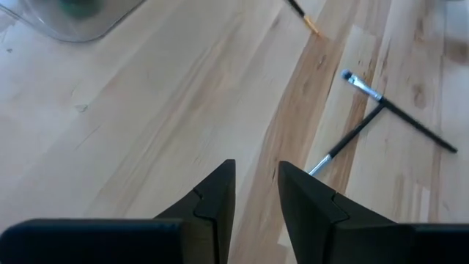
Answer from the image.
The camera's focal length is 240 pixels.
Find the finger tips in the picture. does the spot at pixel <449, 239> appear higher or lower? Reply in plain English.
In the picture, the spot at pixel <449, 239> appears lower than the finger tips.
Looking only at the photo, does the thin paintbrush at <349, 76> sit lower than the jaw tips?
No.
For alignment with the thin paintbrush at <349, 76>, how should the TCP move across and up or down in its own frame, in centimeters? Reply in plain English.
To center the thin paintbrush at <349, 76> on the tool axis, the gripper moves 11.3 centimeters right and 2.6 centimeters up.
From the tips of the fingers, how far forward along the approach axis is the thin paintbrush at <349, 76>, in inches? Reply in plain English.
In the gripper's forward direction, the gap from the tips to the thin paintbrush at <349, 76> measures 6.7 inches.
